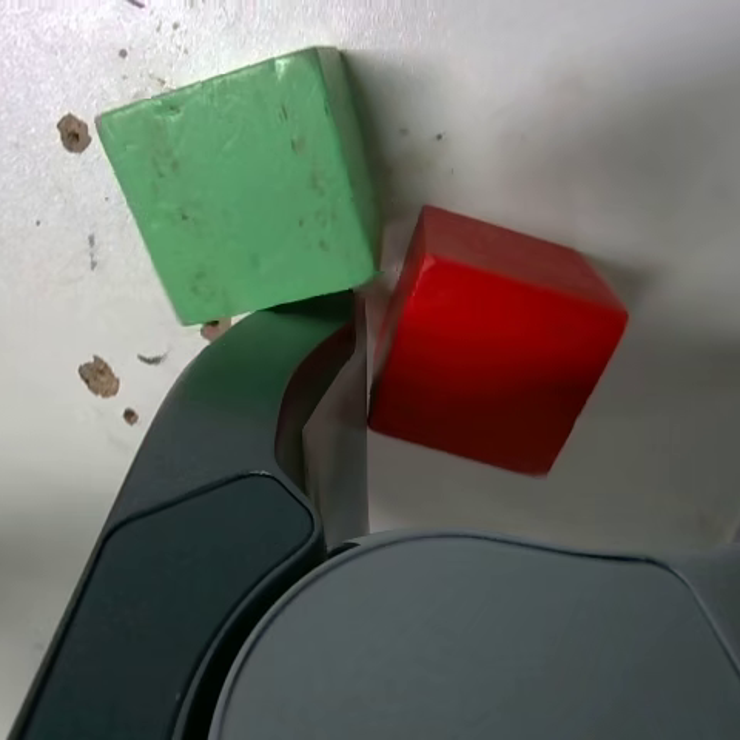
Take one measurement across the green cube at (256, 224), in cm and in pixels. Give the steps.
True span ≈ 3.9 cm
Edges: (216, 77), (279, 304)
Apparent span = sqrt((279 - 216)^2 + (304 - 77)^2) = 236 px
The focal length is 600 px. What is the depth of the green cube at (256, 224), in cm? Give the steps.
Depth = focal length * true span / apparent span = 600 * 3.9 / 236 = 9.9 cm
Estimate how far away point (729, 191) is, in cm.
13.8
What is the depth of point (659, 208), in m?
0.141
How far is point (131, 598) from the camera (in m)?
0.065
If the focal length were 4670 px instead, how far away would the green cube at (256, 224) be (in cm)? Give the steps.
Depth = focal length * true span / apparent span = 4670 * 3.9 / 236 = 77.2 cm
